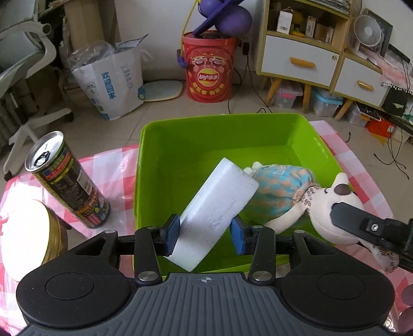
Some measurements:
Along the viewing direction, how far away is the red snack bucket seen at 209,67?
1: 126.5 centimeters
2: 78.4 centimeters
2
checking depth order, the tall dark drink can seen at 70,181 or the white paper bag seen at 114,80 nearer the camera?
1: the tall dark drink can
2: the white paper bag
1
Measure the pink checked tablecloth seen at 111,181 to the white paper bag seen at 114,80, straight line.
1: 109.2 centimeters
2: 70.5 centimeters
2
